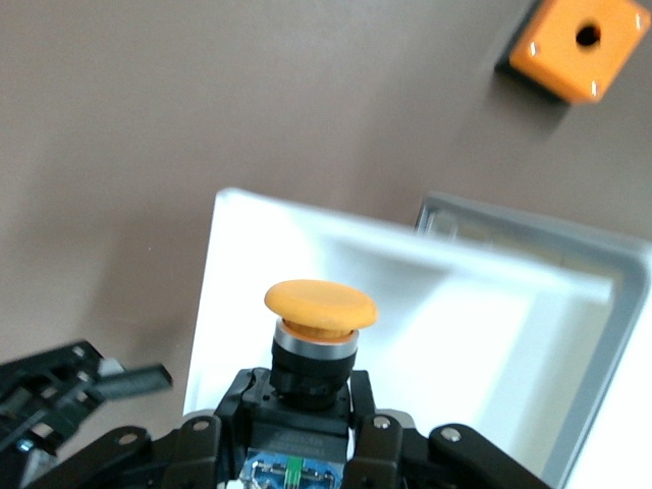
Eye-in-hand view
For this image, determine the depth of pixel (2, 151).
About 15.3 inches from the camera.
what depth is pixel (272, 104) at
15.3 inches from the camera.
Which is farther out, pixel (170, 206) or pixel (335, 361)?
Probably pixel (170, 206).
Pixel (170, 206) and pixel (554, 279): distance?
They're about 13.8 inches apart.
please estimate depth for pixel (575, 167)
16.2 inches.
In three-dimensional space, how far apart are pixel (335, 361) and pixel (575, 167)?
Around 15.8 inches, point to point.
